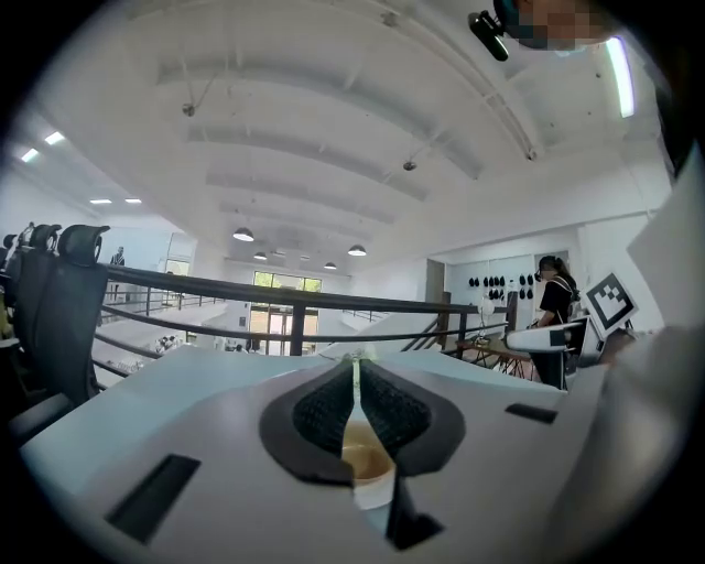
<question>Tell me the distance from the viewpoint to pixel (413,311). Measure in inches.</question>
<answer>40.8 inches.</answer>
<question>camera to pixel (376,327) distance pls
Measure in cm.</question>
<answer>259.5 centimetres.</answer>
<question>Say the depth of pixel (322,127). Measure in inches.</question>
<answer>88.4 inches.</answer>
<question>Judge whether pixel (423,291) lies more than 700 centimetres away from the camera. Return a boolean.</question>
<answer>False</answer>
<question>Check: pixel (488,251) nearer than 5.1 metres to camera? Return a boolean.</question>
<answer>True</answer>
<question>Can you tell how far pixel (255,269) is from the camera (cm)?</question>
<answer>592.1 centimetres.</answer>
